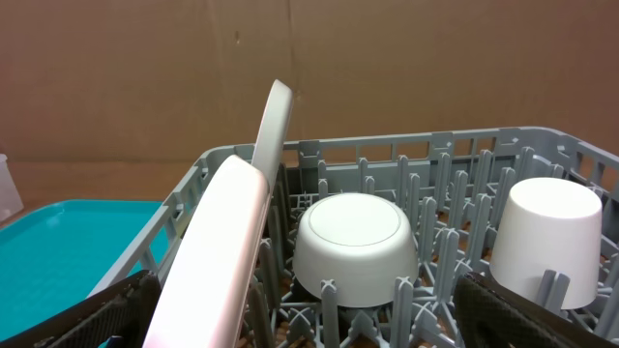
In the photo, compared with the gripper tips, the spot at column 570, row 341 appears lower.
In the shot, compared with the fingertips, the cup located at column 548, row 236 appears higher.
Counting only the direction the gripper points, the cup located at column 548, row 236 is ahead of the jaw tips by 12 centimeters.
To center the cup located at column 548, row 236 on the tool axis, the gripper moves 18 centimeters right and 7 centimeters down.
